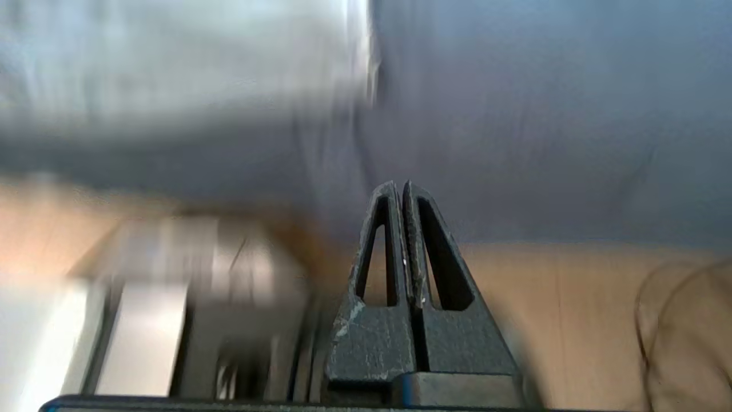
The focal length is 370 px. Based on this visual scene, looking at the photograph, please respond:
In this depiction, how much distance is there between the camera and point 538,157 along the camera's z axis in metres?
0.36

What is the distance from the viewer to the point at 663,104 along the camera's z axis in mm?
324

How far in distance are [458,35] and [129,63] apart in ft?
1.05

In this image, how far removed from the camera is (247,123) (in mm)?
374

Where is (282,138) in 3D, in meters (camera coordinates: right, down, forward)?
(-0.092, -0.068, 0.381)

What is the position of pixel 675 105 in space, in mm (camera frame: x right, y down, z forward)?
(269, -86, 323)

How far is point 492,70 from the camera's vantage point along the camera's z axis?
0.34 meters

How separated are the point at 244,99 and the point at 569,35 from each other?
31.2 centimetres

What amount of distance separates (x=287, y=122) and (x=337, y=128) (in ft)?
0.17

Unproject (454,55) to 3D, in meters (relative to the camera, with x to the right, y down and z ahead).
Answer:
(0.078, -0.138, 0.341)

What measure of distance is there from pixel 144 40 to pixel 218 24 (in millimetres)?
74

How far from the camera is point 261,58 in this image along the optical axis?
0.35 metres

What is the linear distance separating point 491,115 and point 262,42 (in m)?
0.23

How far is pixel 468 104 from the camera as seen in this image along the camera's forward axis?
34.5 centimetres

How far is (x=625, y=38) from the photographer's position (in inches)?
13.08

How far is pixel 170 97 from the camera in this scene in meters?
0.36

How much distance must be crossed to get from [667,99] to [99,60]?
53.2 centimetres

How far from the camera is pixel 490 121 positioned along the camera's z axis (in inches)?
13.80
